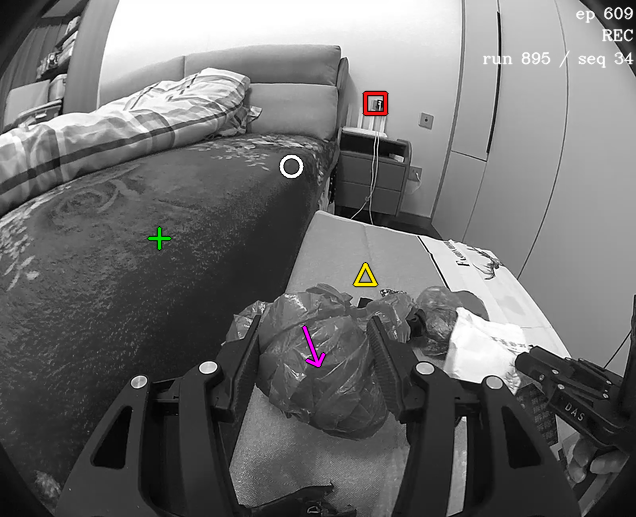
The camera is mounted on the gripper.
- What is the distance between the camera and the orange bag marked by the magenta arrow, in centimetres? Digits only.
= 8.7
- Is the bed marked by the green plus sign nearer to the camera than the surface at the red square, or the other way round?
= bed marked by the green plus sign
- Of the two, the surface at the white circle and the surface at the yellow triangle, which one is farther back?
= surface at the white circle
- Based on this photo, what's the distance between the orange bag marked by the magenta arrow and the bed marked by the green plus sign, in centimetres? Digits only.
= 13.0
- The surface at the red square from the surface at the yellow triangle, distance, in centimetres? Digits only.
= 122.2
